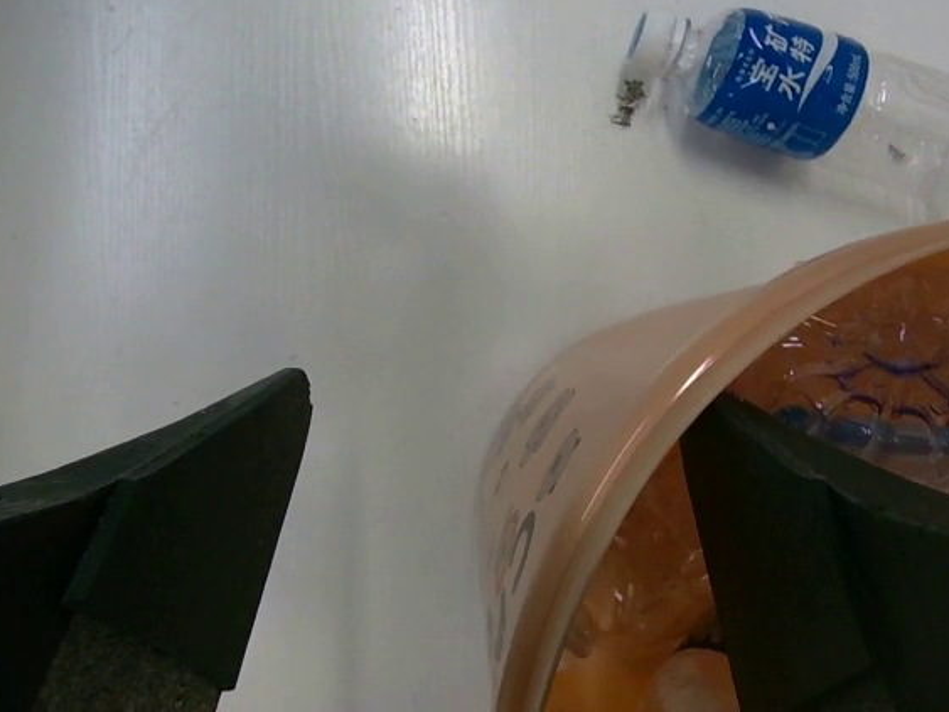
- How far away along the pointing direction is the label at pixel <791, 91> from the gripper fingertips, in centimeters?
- around 20.8 centimeters
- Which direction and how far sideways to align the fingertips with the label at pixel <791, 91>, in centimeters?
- right by 14.0 centimeters
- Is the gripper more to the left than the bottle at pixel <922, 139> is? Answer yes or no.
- yes
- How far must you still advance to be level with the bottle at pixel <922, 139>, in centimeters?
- around 24.9 centimeters
